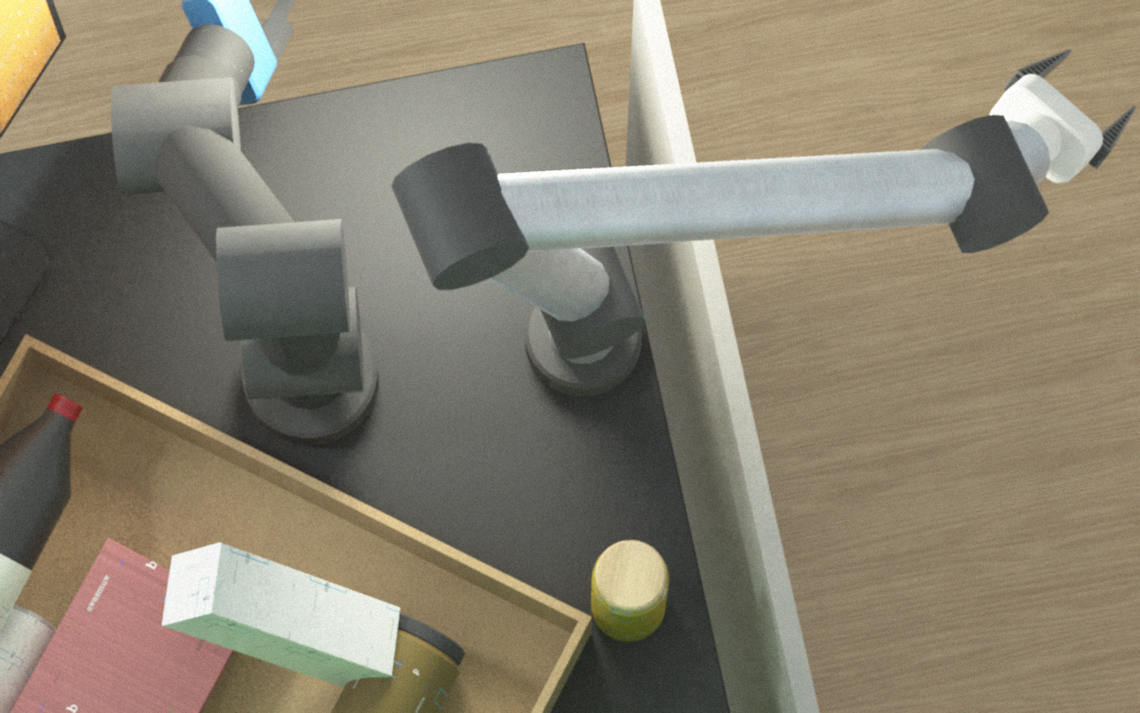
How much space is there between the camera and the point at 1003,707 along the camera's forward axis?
171.58 inches

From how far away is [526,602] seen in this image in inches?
134.24

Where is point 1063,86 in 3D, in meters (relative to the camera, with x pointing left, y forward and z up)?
(-0.621, 4.576, 0.339)

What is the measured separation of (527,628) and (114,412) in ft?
1.478

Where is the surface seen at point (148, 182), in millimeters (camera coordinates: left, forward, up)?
(378, 3261, 156)

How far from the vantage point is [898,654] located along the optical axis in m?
4.376

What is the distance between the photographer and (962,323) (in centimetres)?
449.0

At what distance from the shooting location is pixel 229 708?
11.216ft

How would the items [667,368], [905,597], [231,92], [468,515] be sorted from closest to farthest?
[231,92] < [468,515] < [667,368] < [905,597]

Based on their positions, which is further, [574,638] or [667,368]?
[667,368]

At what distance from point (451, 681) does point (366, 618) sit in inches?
4.18

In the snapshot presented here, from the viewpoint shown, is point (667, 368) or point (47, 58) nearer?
point (47, 58)

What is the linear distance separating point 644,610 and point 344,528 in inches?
12.75

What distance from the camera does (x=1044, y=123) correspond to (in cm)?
326.4

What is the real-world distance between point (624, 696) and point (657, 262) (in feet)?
1.982

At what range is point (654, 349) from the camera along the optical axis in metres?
4.127

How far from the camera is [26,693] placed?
10.964 ft

